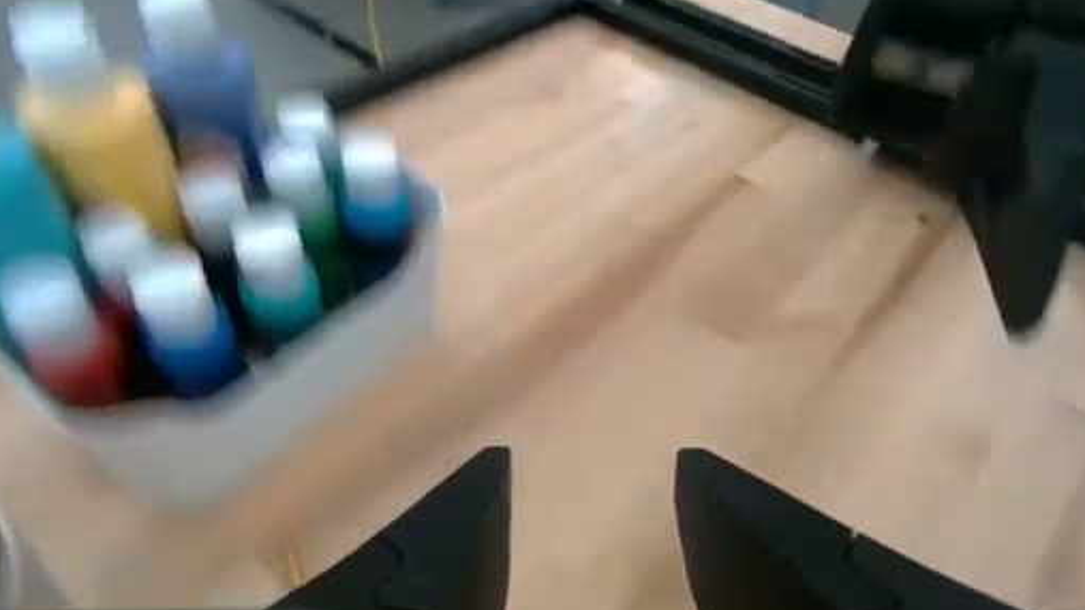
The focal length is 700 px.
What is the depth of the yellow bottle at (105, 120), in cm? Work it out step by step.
Actual size ≈ 4.4 cm
Endpoints: (40, 144), (152, 103)
Apparent size = sqrt((152 - 40)^2 + (144 - 103)^2) = 119 px
Depth = focal length * actual size / apparent size = 700 * 4.4 / 119 = 25.9 cm
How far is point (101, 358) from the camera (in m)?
0.274
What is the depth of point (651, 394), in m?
0.381
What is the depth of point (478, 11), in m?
2.563
